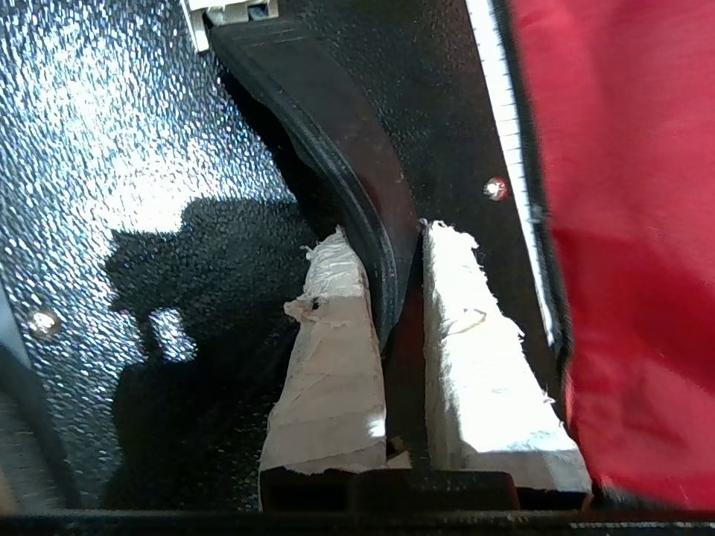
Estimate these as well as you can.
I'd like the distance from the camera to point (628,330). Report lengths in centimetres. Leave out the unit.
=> 24.2
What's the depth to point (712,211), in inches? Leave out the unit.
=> 7.5
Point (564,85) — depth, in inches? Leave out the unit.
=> 8.3
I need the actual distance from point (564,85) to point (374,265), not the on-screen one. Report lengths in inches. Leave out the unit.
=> 6.1
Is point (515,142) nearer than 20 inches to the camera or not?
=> yes
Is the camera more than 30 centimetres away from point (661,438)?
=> no
